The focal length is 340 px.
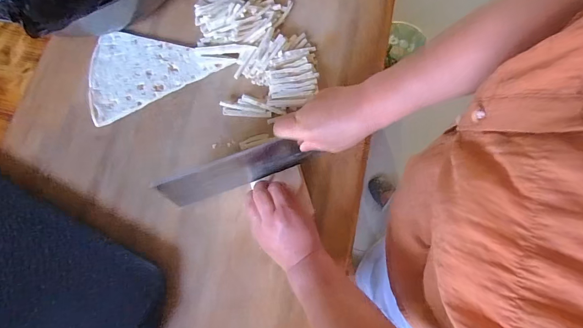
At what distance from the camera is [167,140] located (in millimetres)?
537

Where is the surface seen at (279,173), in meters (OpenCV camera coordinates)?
(-0.018, 0.014, 0.506)

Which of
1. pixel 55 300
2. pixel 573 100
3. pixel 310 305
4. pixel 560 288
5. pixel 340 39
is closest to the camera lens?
pixel 560 288

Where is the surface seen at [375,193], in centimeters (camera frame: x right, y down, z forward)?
(31.8, 11.1, 128.6)

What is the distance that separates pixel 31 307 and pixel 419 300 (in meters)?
0.482

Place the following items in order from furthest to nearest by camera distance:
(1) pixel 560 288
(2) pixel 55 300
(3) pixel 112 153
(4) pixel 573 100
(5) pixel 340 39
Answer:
(5) pixel 340 39, (3) pixel 112 153, (2) pixel 55 300, (4) pixel 573 100, (1) pixel 560 288

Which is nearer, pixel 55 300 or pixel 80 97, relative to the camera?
pixel 55 300

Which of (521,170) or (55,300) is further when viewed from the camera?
(55,300)

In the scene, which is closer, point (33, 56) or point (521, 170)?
point (521, 170)

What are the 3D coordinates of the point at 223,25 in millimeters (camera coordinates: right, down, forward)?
(-114, -232, 571)

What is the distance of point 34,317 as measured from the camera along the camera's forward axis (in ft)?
1.438

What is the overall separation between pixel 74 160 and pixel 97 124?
0.065m

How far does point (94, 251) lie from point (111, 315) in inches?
3.55

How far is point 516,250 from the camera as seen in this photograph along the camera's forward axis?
6.78 inches

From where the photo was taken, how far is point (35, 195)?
497 millimetres

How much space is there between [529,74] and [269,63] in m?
0.396

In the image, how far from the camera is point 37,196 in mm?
496

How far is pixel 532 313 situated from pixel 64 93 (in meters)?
0.649

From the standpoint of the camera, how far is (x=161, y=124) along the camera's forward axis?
1.783 ft

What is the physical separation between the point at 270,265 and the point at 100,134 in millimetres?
331

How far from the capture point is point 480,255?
18.8 cm

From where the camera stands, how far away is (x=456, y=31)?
0.326 meters

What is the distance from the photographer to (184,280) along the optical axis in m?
0.463
